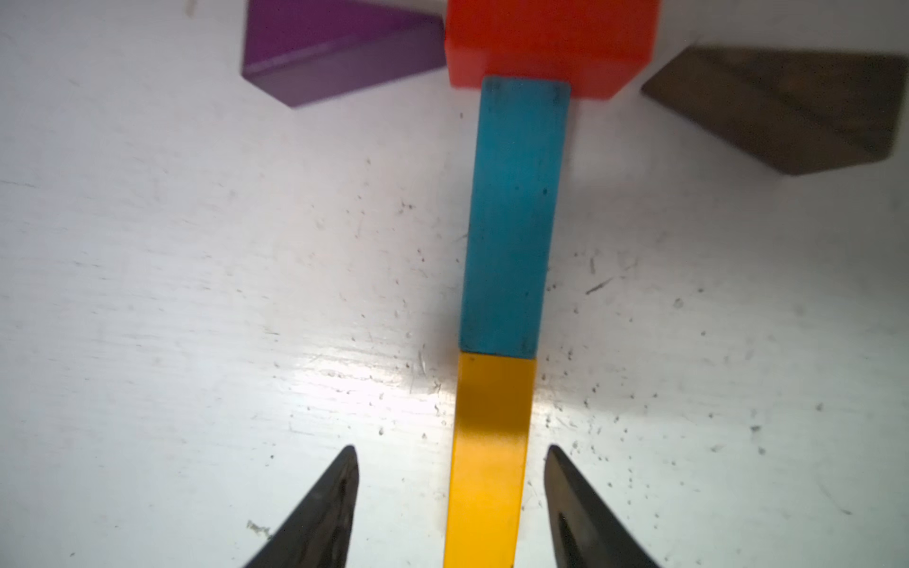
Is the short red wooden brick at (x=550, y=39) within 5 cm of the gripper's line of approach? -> Nope.
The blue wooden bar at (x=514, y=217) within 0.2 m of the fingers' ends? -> Yep.
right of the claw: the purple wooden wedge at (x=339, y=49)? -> Nope.
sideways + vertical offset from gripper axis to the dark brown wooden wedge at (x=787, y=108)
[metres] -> 0.098 m right; 0.089 m up.
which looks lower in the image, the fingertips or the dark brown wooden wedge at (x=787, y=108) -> The fingertips.
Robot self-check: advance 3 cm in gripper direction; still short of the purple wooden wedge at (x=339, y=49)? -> Yep.
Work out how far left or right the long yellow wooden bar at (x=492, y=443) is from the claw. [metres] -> 0.015 m right.
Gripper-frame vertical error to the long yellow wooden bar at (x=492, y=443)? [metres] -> 0.020 m down.
